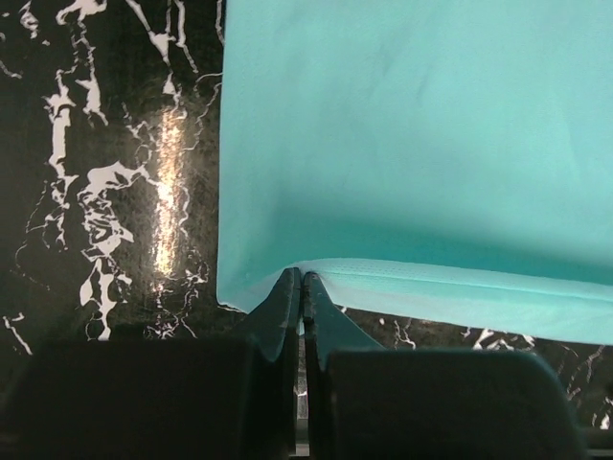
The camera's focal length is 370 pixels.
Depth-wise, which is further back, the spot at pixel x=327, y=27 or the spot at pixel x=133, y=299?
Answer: spot at pixel x=133, y=299
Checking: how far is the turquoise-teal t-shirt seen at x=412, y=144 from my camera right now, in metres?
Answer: 0.199
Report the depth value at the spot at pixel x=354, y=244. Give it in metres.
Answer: 0.198
